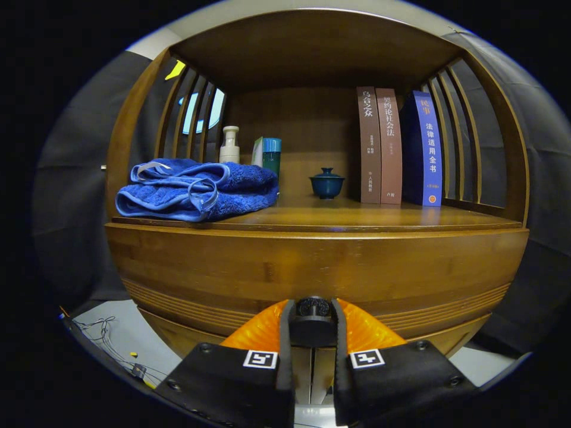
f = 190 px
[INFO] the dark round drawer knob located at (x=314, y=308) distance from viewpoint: 0.12 metres
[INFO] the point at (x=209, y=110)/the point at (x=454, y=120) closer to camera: The point at (x=454, y=120)
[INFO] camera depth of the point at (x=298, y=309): 0.12 metres
